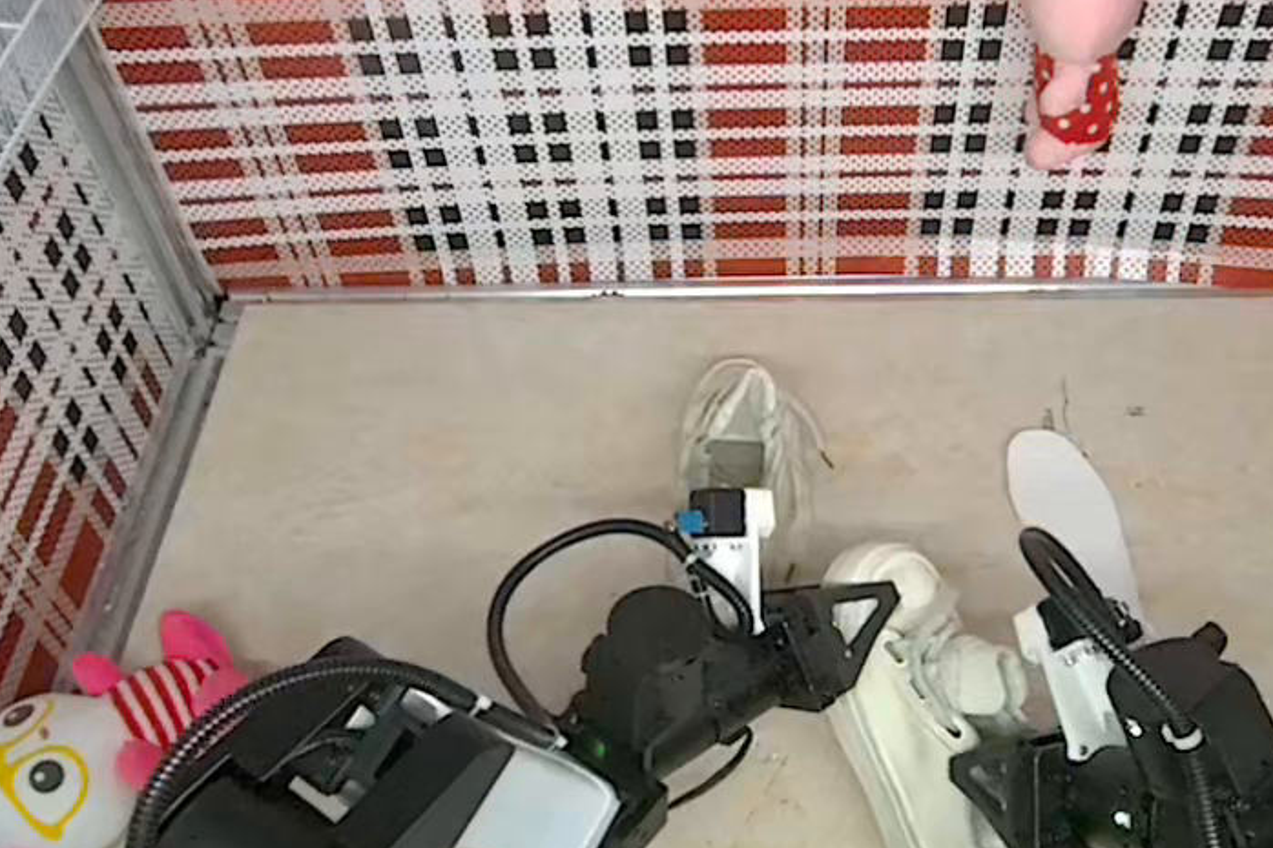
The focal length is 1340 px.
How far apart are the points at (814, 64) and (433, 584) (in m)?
0.52
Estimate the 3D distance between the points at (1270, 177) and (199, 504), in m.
0.97
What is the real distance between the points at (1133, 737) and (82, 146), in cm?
94.3
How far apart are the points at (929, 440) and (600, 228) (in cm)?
37.2
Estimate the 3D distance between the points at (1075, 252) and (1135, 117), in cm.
15.4
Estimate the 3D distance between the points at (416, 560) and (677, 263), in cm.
39.3
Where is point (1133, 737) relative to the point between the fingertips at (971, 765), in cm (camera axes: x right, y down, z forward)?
5.2, -5.9, -18.1
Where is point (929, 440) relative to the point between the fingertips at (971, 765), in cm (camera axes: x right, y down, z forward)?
1.0, -19.7, 32.0
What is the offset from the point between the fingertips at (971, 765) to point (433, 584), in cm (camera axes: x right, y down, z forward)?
-39.0, -8.5, 22.5
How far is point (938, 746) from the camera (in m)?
0.84
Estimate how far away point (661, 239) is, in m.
1.27
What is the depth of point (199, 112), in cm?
111.7
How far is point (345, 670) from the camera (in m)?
0.55
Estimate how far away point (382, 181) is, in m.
1.19
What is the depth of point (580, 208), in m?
1.23
